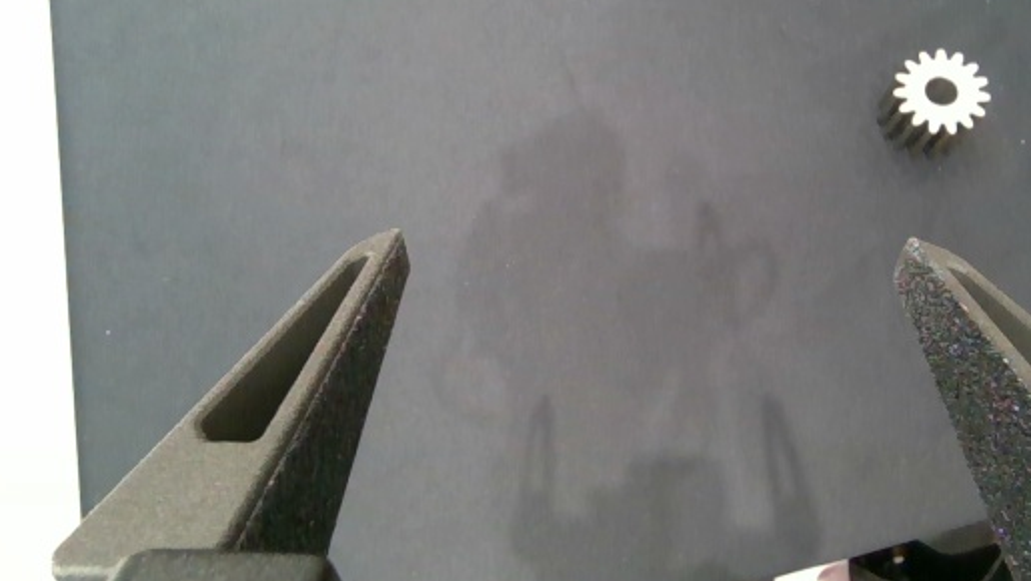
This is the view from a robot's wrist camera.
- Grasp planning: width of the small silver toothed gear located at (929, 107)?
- ~39mm
